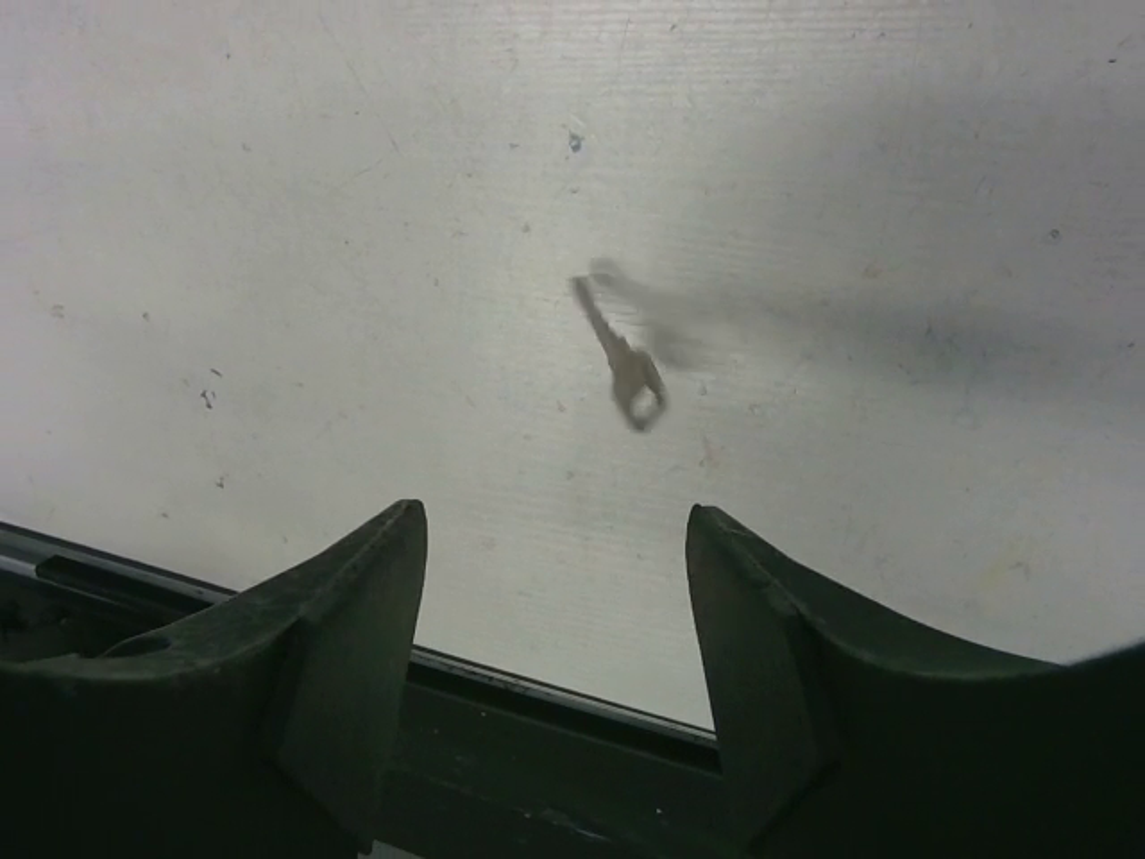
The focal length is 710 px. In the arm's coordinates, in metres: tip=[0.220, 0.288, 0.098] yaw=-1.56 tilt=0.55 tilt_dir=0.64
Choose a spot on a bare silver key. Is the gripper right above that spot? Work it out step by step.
Bare silver key: pixel (637, 380)
Spot straight below the gripper: (658, 370)
Gap right in the picture ≈ -0.006 m
Gap up in the picture ≈ -0.004 m
Picture right, in the arm's axes = (cos(yaw), sin(yaw)) = (cos(-1.56), sin(-1.56)) = (0.011, -1.000)
Picture up, in the arm's axes = (-sin(yaw), cos(yaw)) = (1.000, 0.011)
Move = gap right × picture right + gap up × picture up = -0.006 × (0.011, -1.000) + (-0.004) × (1.000, 0.011) = (-0.004, 0.006) m
Goal = tip + move = (0.220, 0.288) + (-0.004, 0.006) = (0.216, 0.294) m
Length of the move = √((-0.004)² + 0.006²) = 0.007 m
Lined up (within 0.02 m)? 0.007 < 0.02, so yes
